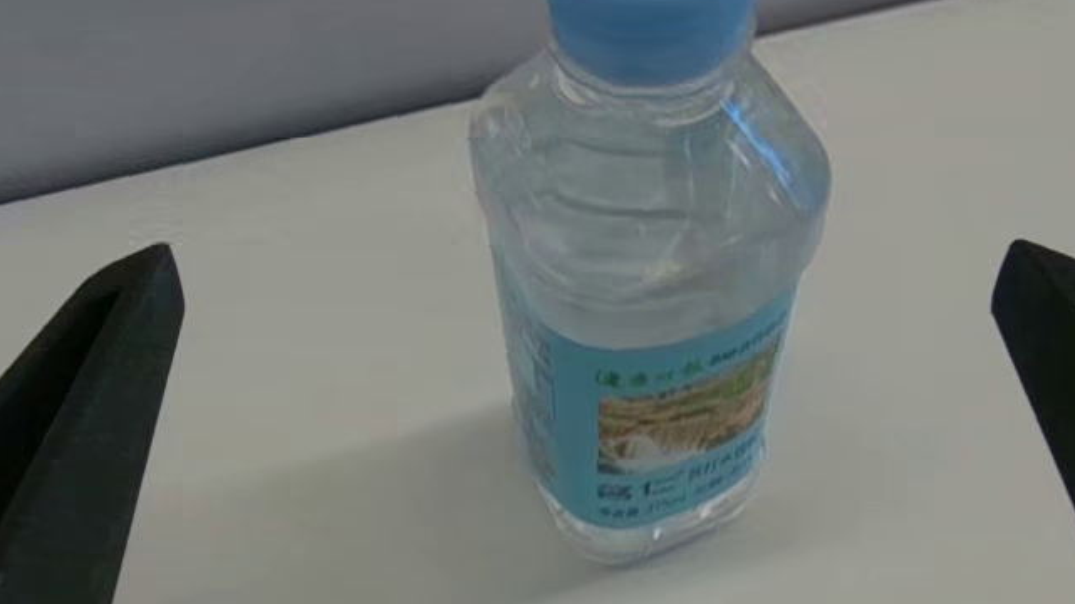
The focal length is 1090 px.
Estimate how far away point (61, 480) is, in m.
0.087
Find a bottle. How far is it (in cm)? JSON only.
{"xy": [643, 141], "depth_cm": 17.2}
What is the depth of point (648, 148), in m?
0.173
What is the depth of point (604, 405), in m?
0.213
